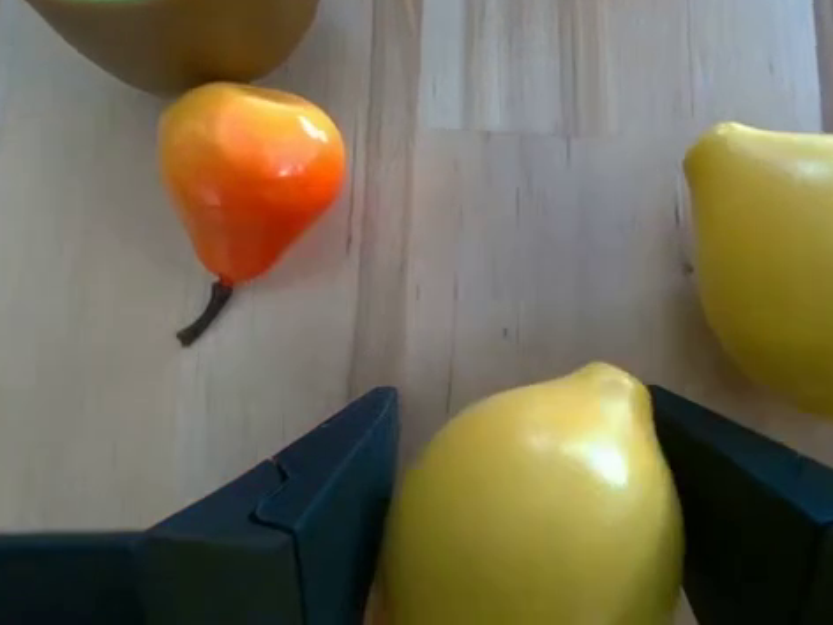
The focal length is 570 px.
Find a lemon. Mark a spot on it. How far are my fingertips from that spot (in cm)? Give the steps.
Where the fingertips would meet: pixel (526, 405), depth ≈ 10.9 cm
Lemon: pixel (533, 502), depth ≈ 7.1 cm
Ahead = object depth − fingertip depth = 7.1 − 10.9 = -3.8 cm
Right of the fingertips ≈ -0.3 cm
Down from the fingertips ≈ 0.6 cm
Distance = √(ahead² + right² + down²) = √((-3.8)² + (-0.3)² + 0.6²) = 3.9 cm
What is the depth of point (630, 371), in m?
0.112
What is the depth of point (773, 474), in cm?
6.9
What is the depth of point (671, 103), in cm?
12.2
